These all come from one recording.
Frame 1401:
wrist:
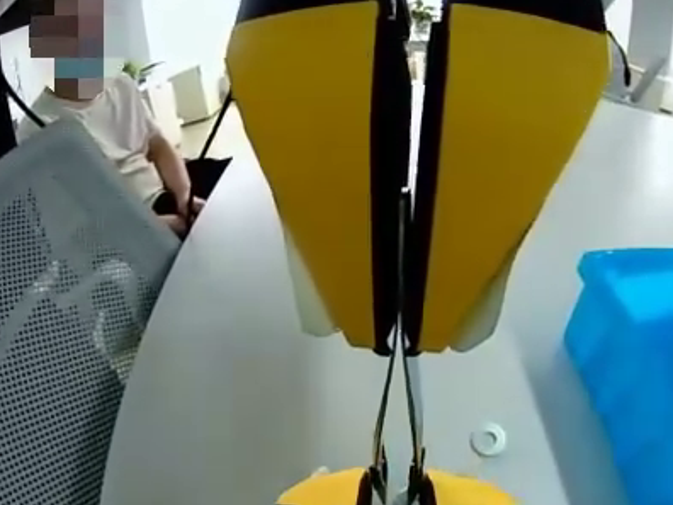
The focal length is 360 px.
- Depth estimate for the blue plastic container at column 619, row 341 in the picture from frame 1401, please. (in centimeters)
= 10.6
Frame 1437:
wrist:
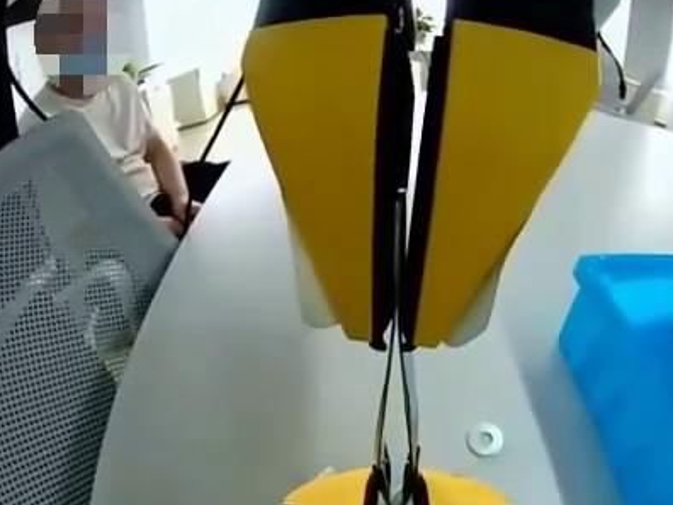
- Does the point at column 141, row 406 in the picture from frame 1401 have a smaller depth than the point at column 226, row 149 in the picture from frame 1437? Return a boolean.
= true
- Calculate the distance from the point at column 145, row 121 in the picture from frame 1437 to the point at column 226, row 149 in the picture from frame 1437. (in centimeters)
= 209.0
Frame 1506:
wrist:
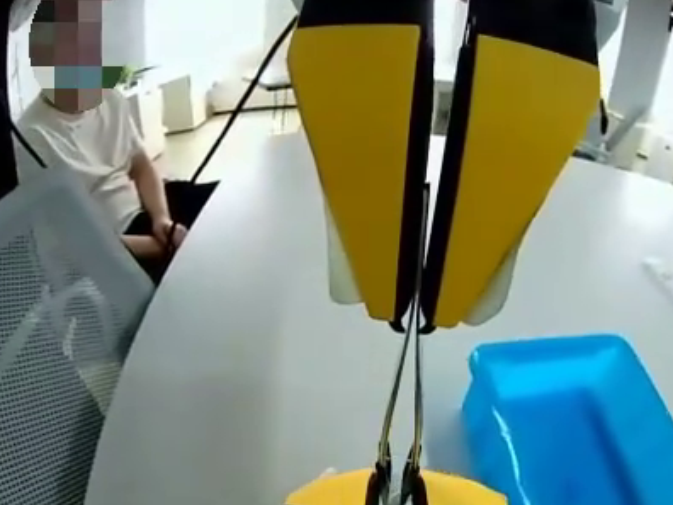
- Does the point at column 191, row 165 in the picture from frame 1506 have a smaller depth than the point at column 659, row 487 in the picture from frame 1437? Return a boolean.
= false
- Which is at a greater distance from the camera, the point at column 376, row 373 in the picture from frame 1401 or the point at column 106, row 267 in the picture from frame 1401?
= point at column 106, row 267 in the picture from frame 1401
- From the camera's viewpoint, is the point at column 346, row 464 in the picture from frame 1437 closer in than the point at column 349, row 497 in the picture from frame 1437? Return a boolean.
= false
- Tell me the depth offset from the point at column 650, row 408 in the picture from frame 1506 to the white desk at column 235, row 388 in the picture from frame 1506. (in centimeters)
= 8.4
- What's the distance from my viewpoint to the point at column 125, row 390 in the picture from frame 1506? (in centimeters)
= 21.9
